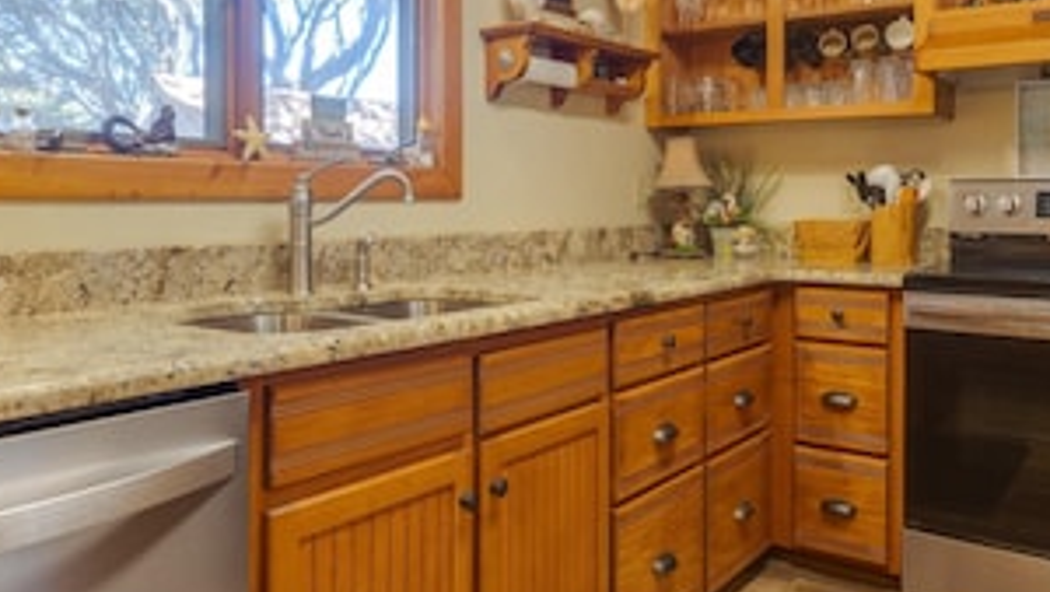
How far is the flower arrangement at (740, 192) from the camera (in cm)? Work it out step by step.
Edges: (707, 193), (775, 193)
Real size ≈ 25.2 cm
Size in pixels = 775 − 707 = 68 px
Focal length ≈ 900 px
Depth = focal length × real size / size in pixels = 900 × 25.2 / 68 = 333.5 cm
